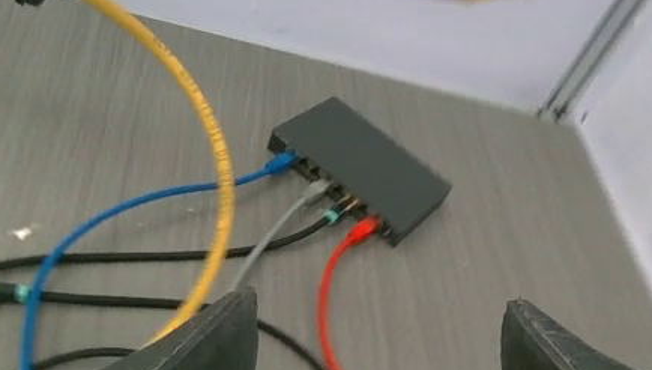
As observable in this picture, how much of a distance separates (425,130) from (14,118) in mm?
415

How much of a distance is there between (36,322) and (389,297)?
271 millimetres

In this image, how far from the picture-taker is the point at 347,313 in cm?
53.0

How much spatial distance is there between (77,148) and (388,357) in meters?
0.314

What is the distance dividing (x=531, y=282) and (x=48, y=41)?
0.523m

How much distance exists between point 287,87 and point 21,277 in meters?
0.350

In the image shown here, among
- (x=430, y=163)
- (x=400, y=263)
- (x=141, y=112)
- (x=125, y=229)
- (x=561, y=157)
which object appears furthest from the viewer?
(x=561, y=157)

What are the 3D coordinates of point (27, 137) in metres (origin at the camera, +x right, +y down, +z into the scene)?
(-0.245, -0.038, 0.564)

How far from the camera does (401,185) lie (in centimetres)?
62.7

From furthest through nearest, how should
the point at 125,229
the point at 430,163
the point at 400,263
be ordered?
the point at 430,163 → the point at 400,263 → the point at 125,229

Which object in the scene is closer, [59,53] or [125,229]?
[125,229]

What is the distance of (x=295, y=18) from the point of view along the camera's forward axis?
2.717ft

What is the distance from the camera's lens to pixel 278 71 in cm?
73.9

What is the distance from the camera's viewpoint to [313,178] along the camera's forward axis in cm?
61.8

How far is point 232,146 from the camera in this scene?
631mm

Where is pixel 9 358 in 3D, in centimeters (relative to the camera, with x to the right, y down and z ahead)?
(-20.2, 11.2, 42.6)

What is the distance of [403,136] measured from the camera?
0.726 m

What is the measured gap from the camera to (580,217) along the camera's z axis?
28.48 inches

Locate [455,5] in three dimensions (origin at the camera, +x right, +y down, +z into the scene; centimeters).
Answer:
(16.4, -22.4, 82.1)

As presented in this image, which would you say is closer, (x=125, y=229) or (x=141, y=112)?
(x=125, y=229)

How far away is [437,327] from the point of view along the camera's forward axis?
1.794 feet

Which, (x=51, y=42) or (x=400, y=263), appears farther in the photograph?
(x=51, y=42)
